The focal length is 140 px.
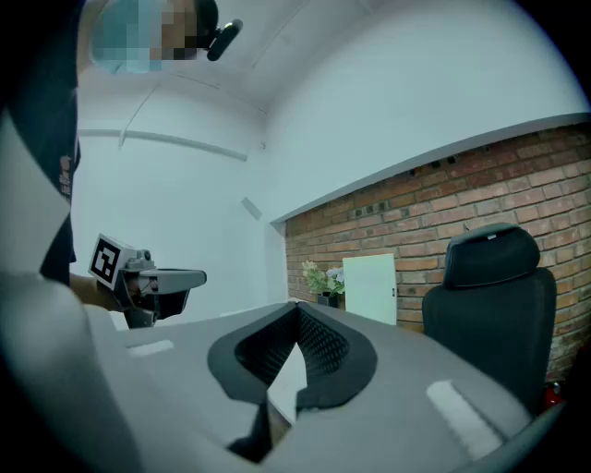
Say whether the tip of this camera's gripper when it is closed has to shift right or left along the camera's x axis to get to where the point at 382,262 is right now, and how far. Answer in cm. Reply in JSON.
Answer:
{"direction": "right", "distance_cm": 37.1}

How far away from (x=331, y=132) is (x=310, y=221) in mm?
594

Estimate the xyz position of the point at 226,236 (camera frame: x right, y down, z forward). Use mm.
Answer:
(-561, 19, 1030)

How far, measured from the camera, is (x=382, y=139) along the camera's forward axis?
0.469m

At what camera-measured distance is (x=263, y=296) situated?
1.087 metres

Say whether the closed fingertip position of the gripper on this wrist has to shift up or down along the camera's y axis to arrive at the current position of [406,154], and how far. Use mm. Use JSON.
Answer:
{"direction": "up", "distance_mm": 352}

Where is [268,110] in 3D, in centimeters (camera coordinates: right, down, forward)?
(-39.6, -165.5, 148.1)

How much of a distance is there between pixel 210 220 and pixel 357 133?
1.120 m

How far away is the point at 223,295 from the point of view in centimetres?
93.1

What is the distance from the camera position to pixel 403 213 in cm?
53.9

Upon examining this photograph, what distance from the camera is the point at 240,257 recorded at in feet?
3.480

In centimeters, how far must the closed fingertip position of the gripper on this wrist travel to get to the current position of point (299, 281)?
100.5

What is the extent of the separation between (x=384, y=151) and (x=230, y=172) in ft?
3.915

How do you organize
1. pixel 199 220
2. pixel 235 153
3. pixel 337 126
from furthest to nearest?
pixel 235 153
pixel 199 220
pixel 337 126

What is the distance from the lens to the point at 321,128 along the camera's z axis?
74.6cm

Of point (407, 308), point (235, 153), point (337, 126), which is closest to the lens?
point (407, 308)

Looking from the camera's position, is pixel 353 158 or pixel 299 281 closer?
pixel 353 158

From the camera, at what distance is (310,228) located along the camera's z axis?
3.306 feet

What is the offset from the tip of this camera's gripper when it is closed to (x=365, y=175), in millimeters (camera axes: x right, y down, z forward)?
(297, -306, 438)

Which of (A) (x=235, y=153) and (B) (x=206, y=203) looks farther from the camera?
(A) (x=235, y=153)

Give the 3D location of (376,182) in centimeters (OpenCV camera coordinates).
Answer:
(40.2, -26.8, 64.0)

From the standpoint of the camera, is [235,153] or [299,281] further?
[235,153]

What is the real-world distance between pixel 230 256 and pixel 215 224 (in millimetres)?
278

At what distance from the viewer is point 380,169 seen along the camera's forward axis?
1.606 feet

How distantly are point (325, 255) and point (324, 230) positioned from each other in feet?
0.532

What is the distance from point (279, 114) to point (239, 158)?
662 mm

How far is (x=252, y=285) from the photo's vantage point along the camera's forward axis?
1.062 metres
